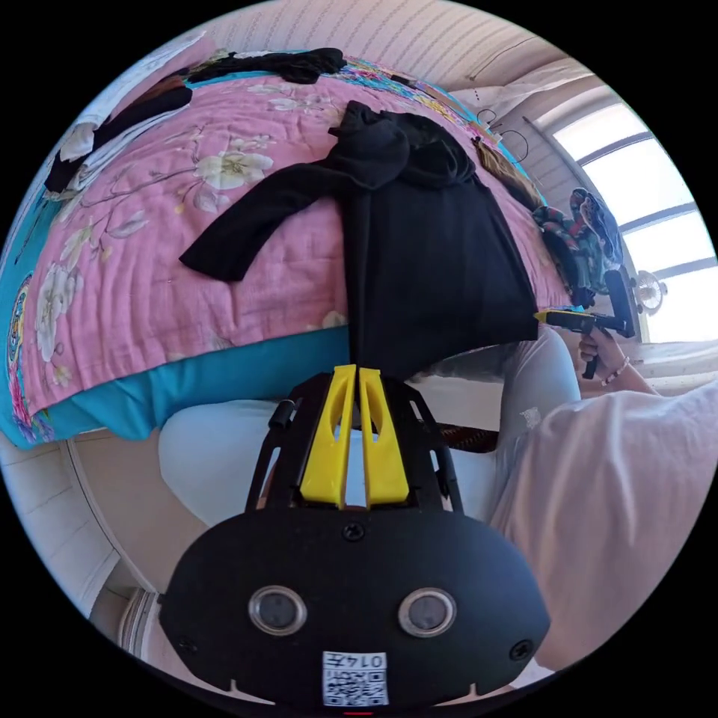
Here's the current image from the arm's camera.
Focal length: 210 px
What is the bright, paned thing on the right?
It is a window with daylight coming through.
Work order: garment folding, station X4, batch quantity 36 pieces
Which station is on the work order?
The work order lists station X4.
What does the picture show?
A fisheye view shows a gripper with yellow jaws at a black garment on a bed with a pink floral cover, while a person holds another gripper at the right.
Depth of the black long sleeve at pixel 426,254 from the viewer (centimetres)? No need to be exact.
25 cm
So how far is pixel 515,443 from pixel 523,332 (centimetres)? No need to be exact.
26 cm
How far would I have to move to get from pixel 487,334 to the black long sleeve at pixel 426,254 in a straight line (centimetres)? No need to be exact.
20 cm
